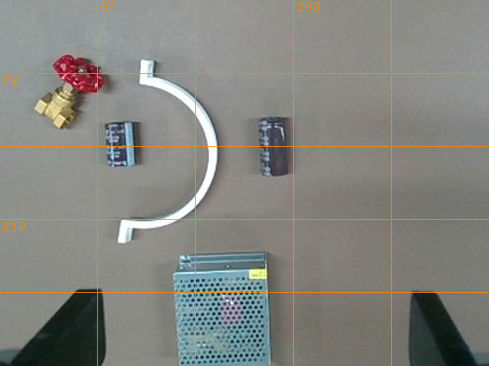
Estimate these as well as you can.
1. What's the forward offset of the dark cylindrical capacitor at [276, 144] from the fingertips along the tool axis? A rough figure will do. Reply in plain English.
To be level with the dark cylindrical capacitor at [276, 144], the gripper must still advance 39 centimetres.
